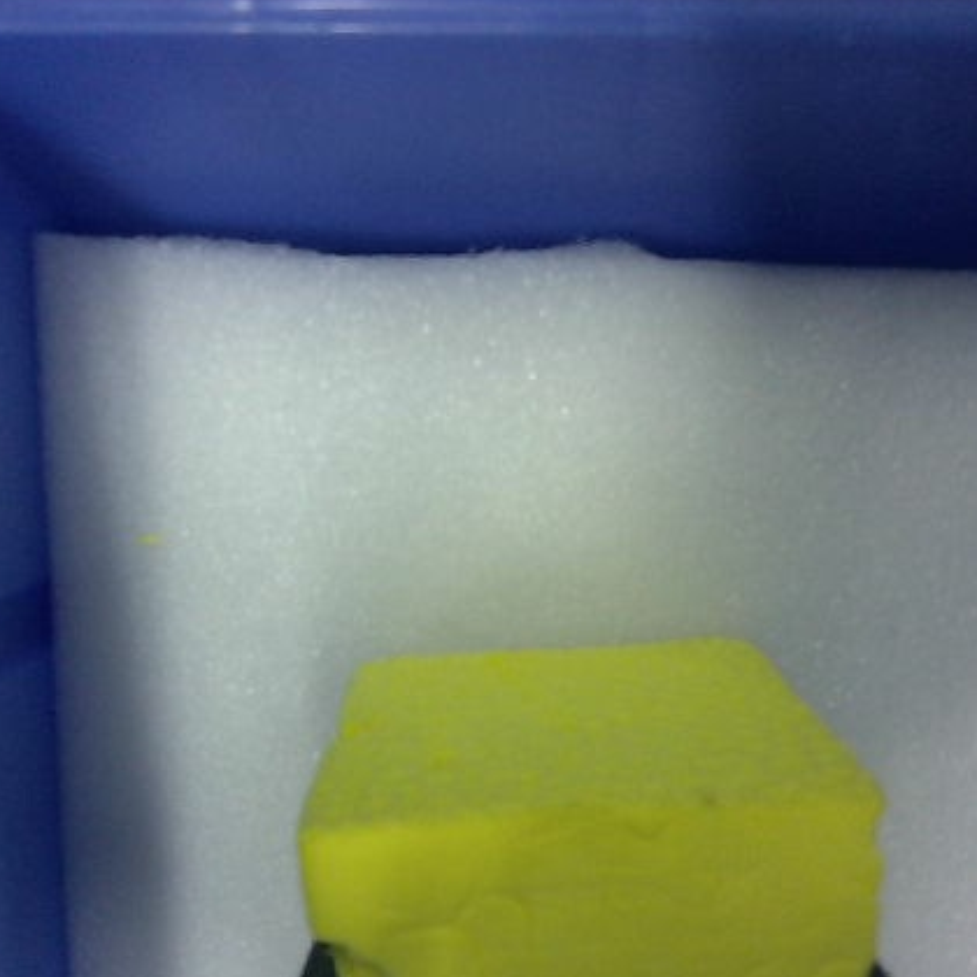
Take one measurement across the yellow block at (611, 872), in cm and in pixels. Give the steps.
Actual span ≈ 6.5 cm
Edges: (305, 872), (878, 872)
Span in the image = 878 − 305 = 573 px
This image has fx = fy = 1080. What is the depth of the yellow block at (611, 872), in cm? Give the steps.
Depth = focal length × actual span / span in the image = 1080 × 6.5 / 573 = 12.3 cm
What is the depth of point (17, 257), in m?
0.169
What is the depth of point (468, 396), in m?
0.177
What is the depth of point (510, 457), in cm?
17.9
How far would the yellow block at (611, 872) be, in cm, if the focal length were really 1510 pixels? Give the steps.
Depth = focal length × actual span / span in the image = 1510 × 6.5 / 573 = 17.1 cm
